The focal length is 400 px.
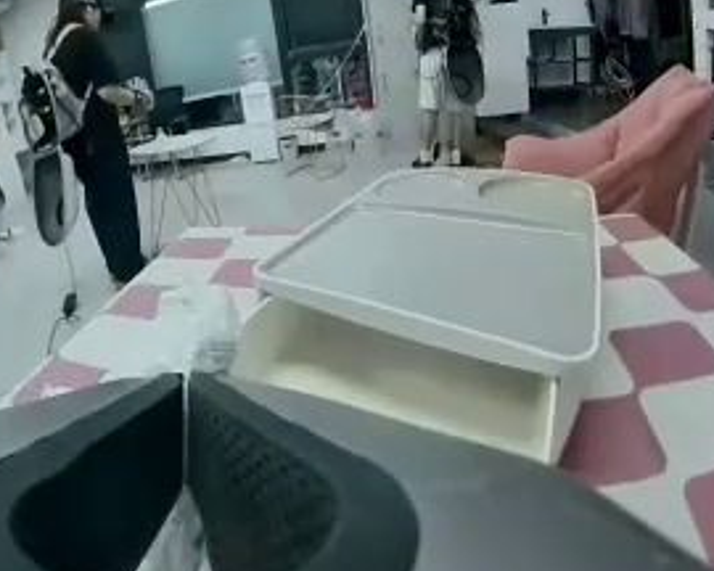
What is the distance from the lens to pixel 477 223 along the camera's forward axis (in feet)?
1.069

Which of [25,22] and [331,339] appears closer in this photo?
[331,339]

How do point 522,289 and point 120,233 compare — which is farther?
point 120,233

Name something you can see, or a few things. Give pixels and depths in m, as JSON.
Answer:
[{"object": "box", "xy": [405, 368], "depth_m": 0.273}]

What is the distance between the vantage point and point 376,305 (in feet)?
0.750

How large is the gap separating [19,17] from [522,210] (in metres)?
5.857

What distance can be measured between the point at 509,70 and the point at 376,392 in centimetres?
410.5

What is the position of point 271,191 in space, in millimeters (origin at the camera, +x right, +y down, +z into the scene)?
(-684, -768, 3241)

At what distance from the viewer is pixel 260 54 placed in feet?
11.857

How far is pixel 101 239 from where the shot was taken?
65.74 inches

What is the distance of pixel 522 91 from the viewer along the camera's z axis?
143.70 inches

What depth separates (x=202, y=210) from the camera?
2.885m

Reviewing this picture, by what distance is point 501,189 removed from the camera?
372 millimetres

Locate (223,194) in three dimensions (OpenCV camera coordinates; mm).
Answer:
(-1107, -761, 3235)

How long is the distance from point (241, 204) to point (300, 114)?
1.755 metres

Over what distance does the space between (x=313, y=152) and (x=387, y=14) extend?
1.609 metres

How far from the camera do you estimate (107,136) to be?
1423 mm
